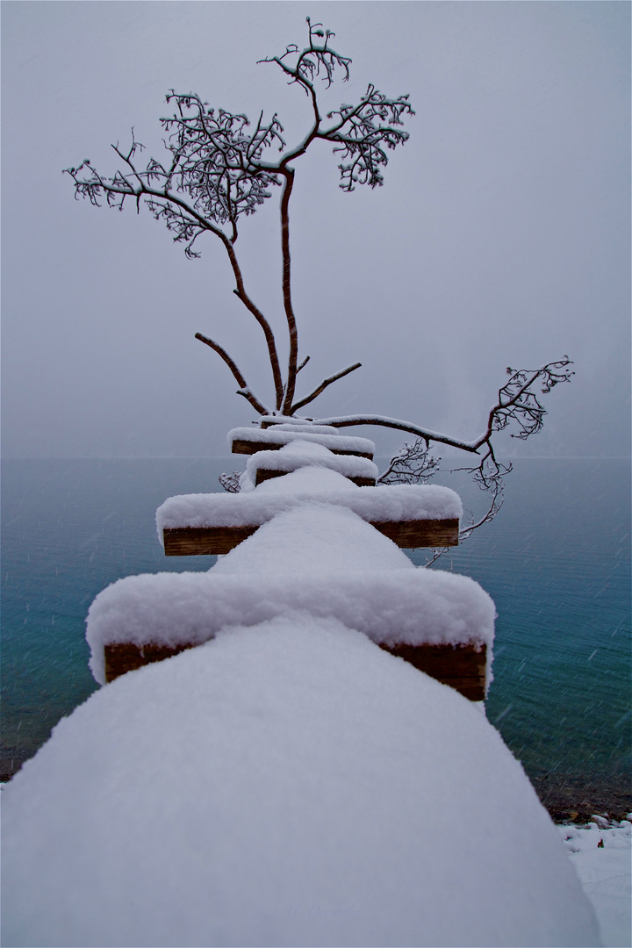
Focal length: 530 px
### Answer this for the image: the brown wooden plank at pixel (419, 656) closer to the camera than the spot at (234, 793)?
No.

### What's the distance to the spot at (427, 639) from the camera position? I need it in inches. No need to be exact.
Roughly 32 inches.

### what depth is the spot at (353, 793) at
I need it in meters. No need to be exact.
Roughly 0.52 meters.

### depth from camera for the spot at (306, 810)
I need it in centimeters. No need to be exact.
Roughly 50 centimeters.

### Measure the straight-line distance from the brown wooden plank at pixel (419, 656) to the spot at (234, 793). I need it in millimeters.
Roughly 399 millimeters.

